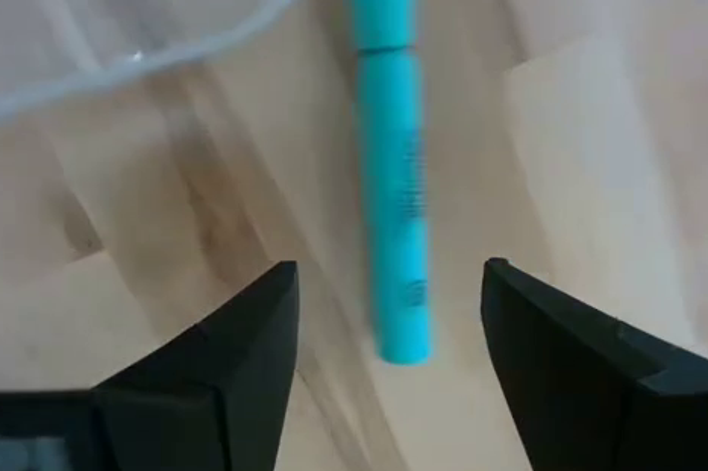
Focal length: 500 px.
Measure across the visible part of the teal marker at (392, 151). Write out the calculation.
True span ≈ 1.9 cm
Edge pixels: (361, 153), (423, 151)
Apparent span = sqrt((423 - 361)^2 + (153 - 151)^2) = 62 px
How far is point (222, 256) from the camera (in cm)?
15.5
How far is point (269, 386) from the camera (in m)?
0.078
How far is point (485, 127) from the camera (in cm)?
15.7
